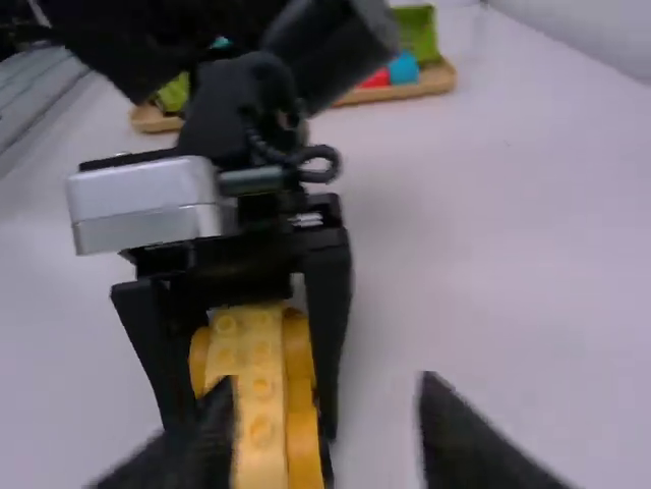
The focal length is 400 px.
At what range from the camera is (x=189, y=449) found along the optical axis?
2.48 inches

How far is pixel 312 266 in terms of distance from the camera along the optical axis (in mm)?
164

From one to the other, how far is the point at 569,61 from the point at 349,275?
1.608 feet

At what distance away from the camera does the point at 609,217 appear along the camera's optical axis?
10.59 inches

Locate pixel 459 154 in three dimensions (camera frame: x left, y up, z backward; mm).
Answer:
(-115, 83, -347)

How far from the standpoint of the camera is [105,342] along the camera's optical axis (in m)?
0.231

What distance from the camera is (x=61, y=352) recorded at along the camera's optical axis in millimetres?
228

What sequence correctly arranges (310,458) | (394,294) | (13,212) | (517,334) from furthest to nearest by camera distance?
1. (13,212)
2. (394,294)
3. (517,334)
4. (310,458)

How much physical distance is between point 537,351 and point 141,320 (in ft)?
0.618

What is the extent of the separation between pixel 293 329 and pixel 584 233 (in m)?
0.205

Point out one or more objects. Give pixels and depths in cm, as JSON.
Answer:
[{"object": "yellow assembly", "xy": [259, 398], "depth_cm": 15.2}]

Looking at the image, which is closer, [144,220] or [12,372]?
[144,220]

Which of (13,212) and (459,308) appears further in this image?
(13,212)

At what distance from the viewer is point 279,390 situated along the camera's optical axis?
0.508 ft

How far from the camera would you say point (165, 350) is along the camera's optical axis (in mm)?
169

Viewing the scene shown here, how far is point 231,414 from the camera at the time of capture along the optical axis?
0.284 ft

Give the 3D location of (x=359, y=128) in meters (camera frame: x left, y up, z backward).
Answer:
(-0.033, 0.120, -0.400)

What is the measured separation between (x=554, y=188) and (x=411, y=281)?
14.7cm
